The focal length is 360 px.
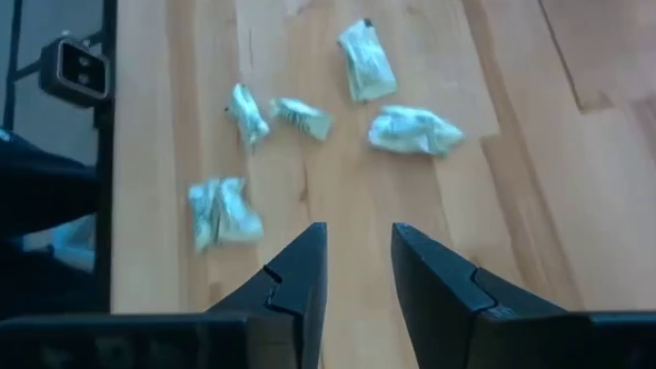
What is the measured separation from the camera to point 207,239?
0.870ft

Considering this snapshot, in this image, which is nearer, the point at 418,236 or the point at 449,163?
the point at 418,236

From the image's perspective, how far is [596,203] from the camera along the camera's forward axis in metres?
0.195

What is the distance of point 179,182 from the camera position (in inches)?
11.76

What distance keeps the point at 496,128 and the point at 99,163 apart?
13.22 inches

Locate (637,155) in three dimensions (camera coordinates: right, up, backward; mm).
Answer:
(169, 16, -193)

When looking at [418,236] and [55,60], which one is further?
[55,60]

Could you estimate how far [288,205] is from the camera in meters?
0.260

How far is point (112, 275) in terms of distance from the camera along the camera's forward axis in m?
0.303

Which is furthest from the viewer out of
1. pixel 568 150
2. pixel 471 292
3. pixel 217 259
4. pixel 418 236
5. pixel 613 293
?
pixel 217 259

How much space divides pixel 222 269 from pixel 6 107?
2.410m

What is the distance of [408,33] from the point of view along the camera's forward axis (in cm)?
25.5

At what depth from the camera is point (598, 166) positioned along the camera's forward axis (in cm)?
19.8

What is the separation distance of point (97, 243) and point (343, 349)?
0.235 meters

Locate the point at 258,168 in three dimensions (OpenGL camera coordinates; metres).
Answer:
(-0.052, 0.012, -0.275)

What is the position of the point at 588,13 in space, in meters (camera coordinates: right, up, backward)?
(0.159, 0.104, -0.216)

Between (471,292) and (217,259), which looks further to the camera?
(217,259)

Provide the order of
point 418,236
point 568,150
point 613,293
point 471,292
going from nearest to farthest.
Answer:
point 471,292, point 418,236, point 613,293, point 568,150

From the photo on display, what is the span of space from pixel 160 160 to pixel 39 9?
2493mm

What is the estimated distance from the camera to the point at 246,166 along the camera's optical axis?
279 millimetres

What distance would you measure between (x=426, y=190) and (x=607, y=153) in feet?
0.330

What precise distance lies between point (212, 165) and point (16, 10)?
2738mm

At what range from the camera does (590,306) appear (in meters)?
0.186
